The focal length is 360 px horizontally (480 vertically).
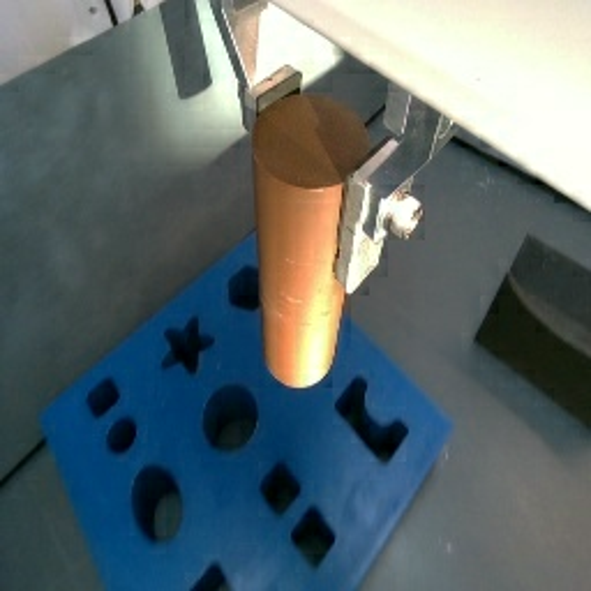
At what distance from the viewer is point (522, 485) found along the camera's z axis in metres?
0.29

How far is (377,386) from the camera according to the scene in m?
0.29

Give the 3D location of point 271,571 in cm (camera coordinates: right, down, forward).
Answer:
(-1.1, 13.0, 22.7)

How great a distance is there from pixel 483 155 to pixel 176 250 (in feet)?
1.39

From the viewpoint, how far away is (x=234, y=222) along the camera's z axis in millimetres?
426

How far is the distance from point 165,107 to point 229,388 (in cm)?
23.4

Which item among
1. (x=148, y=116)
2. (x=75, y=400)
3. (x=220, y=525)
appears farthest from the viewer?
(x=148, y=116)

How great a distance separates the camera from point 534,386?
0.34 m

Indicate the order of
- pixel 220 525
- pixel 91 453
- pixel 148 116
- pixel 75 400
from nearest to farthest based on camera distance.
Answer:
pixel 220 525 → pixel 91 453 → pixel 75 400 → pixel 148 116

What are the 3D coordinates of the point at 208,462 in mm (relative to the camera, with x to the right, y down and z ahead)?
(-58, 90, 261)

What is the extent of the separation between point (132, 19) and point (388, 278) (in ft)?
1.10

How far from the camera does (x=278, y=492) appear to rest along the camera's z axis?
0.28 meters

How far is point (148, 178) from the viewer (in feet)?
1.21

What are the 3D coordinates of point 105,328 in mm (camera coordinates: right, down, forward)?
(-178, 22, 348)

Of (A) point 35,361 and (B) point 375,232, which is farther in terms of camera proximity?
(A) point 35,361

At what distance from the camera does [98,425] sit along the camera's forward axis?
0.911ft

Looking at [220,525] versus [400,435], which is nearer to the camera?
[220,525]

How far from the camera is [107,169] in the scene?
0.35m

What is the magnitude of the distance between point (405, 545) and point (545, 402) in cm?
17.1

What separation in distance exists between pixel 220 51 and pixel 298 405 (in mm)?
306

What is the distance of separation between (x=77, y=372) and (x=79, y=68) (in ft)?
0.70

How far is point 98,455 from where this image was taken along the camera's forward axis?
26.6 cm
